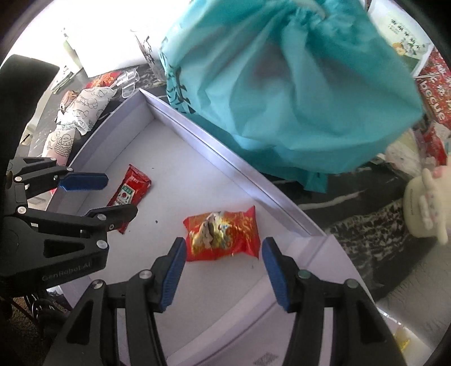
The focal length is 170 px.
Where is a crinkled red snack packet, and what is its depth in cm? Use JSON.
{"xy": [223, 236], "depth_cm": 13.9}
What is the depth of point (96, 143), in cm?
14.4
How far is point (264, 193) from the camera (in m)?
0.13
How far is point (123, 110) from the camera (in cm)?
14.8
